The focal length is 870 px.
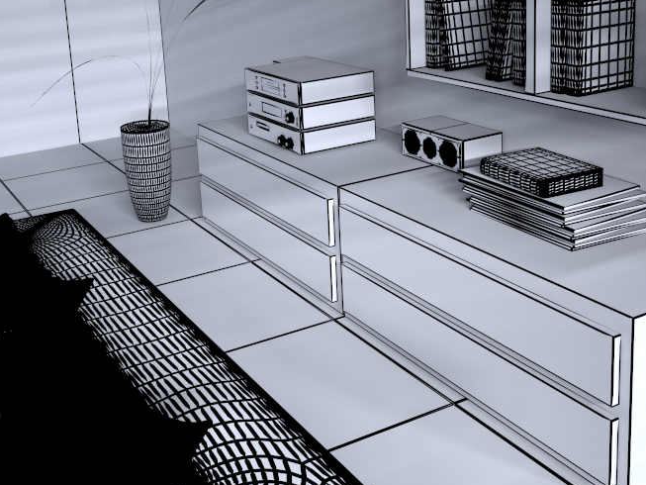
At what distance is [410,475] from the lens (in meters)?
2.21

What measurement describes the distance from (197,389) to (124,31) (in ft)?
13.7

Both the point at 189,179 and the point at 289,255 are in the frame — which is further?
the point at 189,179

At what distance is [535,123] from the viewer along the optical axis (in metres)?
2.80

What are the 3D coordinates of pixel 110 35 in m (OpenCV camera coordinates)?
(-1.32, -1.27, 5.21)

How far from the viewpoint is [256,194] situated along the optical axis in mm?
3328

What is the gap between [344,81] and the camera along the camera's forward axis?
3179 millimetres

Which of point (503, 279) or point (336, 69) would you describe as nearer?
point (503, 279)

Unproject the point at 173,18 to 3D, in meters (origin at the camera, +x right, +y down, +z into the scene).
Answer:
(-0.91, -1.36, 5.16)

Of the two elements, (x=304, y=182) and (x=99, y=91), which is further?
(x=99, y=91)

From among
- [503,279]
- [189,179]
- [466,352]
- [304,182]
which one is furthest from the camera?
[189,179]

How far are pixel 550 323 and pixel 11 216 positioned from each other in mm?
2810

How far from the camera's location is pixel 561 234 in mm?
2284

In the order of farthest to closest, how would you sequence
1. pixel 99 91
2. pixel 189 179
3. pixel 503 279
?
1. pixel 99 91
2. pixel 189 179
3. pixel 503 279

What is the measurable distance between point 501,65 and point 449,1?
32cm

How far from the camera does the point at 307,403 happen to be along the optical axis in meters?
2.51

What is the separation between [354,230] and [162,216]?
55.1 inches

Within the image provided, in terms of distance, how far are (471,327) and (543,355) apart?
10.0 inches

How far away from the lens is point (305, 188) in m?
2.99

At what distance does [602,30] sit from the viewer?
7.56 ft

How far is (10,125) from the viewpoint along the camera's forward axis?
5.06 meters

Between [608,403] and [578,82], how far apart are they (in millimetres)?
814

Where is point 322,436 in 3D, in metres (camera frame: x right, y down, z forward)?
(-0.01, 0.49, 2.36)
